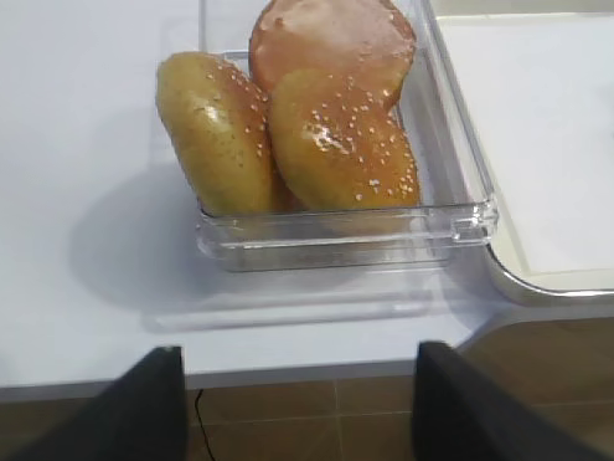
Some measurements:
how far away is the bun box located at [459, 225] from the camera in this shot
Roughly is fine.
28 centimeters
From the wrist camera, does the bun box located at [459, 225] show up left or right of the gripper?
right
